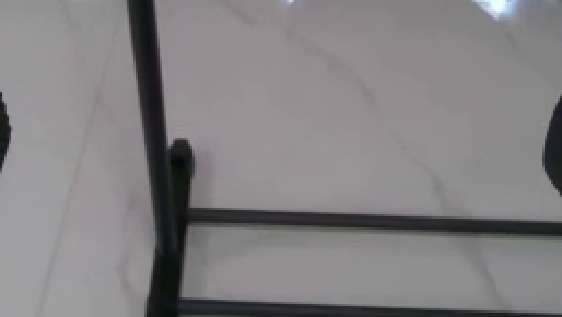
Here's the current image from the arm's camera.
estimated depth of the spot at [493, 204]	1.017 m
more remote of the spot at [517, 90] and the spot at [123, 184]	The spot at [517, 90]
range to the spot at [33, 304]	0.848 m
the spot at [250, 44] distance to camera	1.229 m
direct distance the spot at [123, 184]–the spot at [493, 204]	0.518 m
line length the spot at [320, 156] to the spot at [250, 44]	0.283 m
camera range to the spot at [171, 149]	1.009 m
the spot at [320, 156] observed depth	1.057 m
